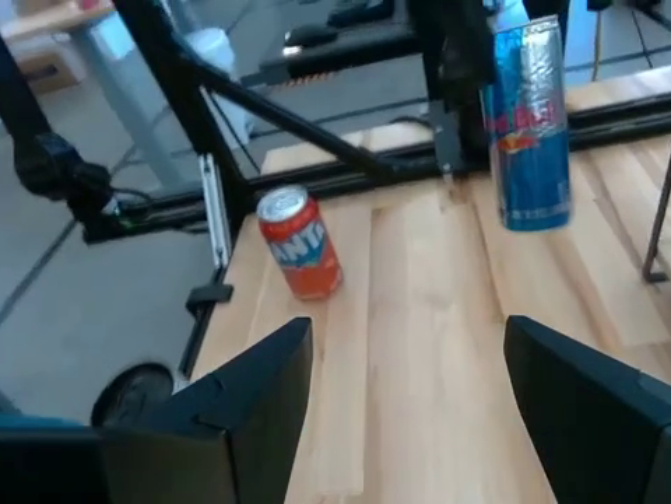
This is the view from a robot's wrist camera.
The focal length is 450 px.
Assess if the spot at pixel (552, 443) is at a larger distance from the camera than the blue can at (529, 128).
No
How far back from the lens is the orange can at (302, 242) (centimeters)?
Its depth is about 46.6 centimeters.
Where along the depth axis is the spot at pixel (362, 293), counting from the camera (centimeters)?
About 51.8 centimeters.
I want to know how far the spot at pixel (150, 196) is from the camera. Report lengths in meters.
Close to 0.792 meters.
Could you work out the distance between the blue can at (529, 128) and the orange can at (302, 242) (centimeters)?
Close to 25.2 centimeters.
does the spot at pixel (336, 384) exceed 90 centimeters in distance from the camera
No
